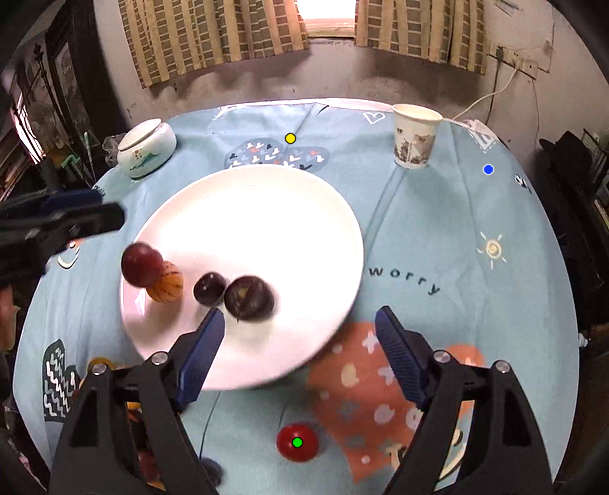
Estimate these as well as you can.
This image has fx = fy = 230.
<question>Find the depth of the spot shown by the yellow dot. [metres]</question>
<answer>about 0.36 meters</answer>
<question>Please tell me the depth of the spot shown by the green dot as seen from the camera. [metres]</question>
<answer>about 0.12 meters</answer>
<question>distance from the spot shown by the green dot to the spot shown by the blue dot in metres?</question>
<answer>about 0.43 meters</answer>
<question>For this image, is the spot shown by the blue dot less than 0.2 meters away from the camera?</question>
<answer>no</answer>
